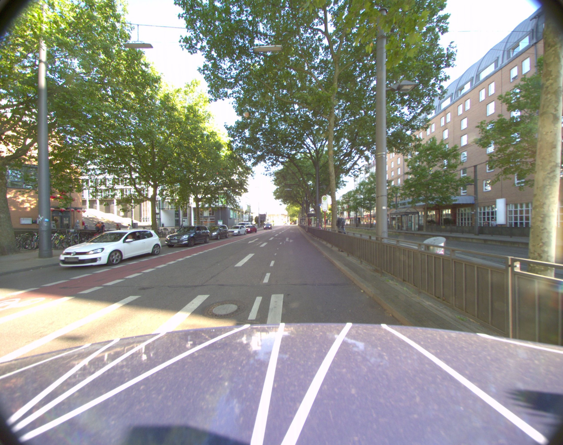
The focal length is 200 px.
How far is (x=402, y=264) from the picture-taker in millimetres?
3943

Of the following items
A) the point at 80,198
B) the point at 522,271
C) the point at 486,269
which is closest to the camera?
the point at 486,269

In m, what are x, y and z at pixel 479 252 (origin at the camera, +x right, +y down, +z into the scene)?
(10.39, 1.47, 10.46)

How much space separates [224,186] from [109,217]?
46.5 metres

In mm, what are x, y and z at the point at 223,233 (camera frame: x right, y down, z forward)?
(-6779, 974, 22550)

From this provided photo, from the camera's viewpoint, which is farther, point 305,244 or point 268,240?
point 268,240

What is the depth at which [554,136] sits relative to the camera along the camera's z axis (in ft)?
6.80

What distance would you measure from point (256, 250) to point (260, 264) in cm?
425

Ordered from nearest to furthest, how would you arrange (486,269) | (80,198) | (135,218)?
1. (486,269)
2. (80,198)
3. (135,218)

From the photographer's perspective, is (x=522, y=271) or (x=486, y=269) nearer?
(x=486, y=269)

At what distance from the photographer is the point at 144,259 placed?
10.1 meters

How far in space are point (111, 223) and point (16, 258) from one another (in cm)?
4763

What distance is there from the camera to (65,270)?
23.8 ft

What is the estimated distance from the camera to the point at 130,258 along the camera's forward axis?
8.98 meters

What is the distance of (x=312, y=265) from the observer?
7605 millimetres

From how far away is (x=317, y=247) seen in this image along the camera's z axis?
11.9 metres

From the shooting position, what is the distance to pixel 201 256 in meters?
10.7

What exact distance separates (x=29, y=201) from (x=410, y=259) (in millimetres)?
44482

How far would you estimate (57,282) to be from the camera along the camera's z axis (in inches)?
248

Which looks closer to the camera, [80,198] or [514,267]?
[514,267]

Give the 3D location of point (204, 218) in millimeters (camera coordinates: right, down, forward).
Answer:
(-23724, -1823, 60255)

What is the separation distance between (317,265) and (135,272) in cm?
687

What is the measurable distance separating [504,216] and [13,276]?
44.7 meters
